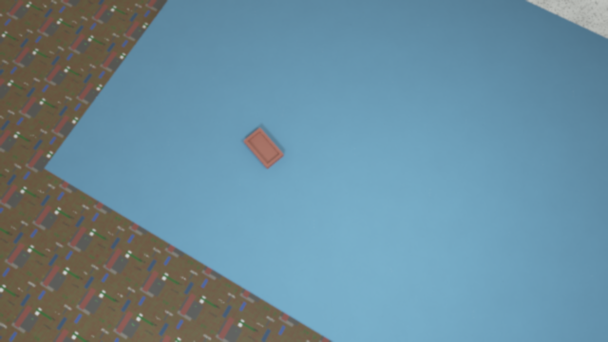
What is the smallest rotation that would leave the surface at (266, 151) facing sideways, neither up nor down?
90 degrees

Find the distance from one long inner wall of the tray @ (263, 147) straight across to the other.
36 mm

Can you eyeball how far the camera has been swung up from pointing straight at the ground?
14 degrees

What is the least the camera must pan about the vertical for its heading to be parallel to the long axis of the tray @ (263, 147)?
41 degrees

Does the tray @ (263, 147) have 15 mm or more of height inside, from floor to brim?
nope

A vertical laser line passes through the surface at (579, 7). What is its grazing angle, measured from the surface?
0 degrees

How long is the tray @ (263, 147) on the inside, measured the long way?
72 mm

